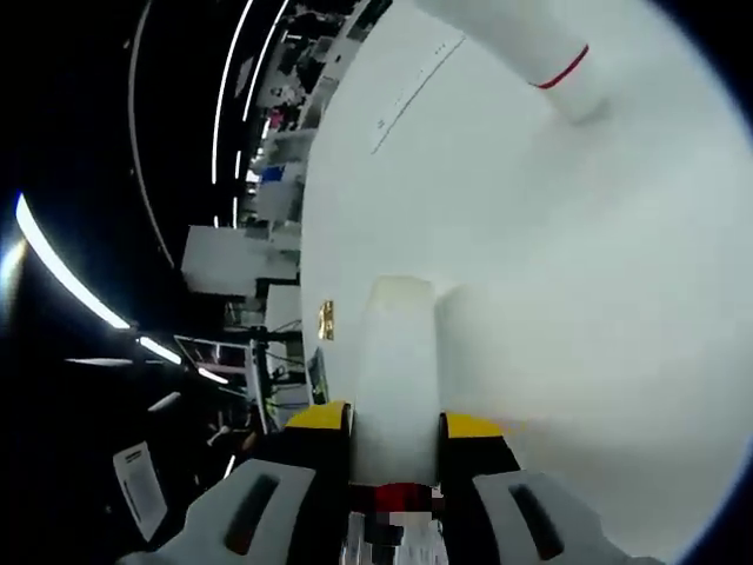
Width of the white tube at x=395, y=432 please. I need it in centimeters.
approximately 3.5 cm
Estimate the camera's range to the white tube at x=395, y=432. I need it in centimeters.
approximately 8.7 cm
